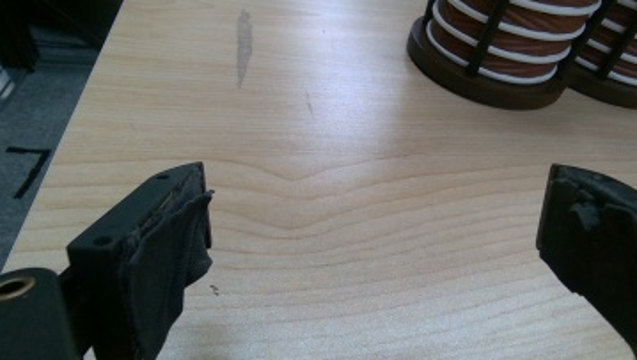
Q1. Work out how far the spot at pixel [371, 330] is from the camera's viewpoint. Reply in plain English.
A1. The camera sees the spot at pixel [371, 330] at a depth of 12.2 cm.

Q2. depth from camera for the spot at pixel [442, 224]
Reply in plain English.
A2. The range from the camera to the spot at pixel [442, 224] is 15.7 cm.

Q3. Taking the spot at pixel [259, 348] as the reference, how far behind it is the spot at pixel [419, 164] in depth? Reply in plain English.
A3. In this image, the spot at pixel [419, 164] is behind the spot at pixel [259, 348] by roughly 6.6 cm.

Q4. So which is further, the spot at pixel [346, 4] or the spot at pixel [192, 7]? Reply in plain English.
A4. Between the spot at pixel [192, 7] and the spot at pixel [346, 4], the one that lies farther from the camera is the spot at pixel [346, 4].

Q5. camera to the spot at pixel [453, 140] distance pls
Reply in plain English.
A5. From the lens, the spot at pixel [453, 140] is about 19.7 cm away.

